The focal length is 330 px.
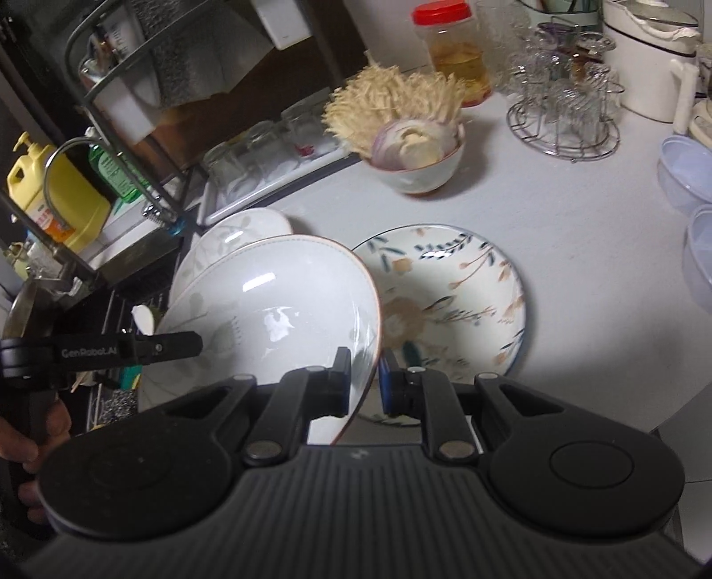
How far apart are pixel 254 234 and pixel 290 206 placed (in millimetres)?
67

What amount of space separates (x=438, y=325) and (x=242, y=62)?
37.2cm

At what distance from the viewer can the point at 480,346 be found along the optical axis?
0.821 feet

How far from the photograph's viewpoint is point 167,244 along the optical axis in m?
0.53

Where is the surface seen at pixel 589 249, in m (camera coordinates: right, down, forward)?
(0.225, -0.026, 0.267)

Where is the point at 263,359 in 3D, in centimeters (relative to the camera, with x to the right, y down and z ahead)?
(-6.7, 5.7, 21.4)

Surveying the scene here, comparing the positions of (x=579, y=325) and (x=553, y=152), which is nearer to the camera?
(x=579, y=325)

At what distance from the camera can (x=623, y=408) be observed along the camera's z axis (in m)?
0.18

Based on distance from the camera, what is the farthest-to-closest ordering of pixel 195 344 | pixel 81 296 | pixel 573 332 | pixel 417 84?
pixel 81 296
pixel 417 84
pixel 573 332
pixel 195 344

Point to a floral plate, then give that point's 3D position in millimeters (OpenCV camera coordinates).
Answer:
(449,303), at (78, 24, 282)

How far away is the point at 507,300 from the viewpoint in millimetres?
252

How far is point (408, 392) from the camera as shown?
98 mm

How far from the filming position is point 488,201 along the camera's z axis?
1.116 ft

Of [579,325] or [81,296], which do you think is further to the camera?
[81,296]

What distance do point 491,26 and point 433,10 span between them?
10.2cm

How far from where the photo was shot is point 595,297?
0.792 feet

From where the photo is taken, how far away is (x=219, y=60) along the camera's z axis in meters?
0.31

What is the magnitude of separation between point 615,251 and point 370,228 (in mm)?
271
